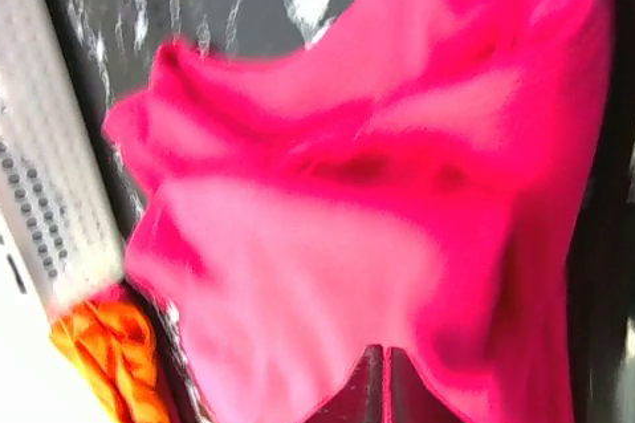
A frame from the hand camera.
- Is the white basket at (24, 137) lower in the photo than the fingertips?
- no
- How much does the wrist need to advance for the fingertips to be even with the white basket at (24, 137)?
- ~24.8 centimeters
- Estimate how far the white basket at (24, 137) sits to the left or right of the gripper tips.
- 26.7 centimeters to the left
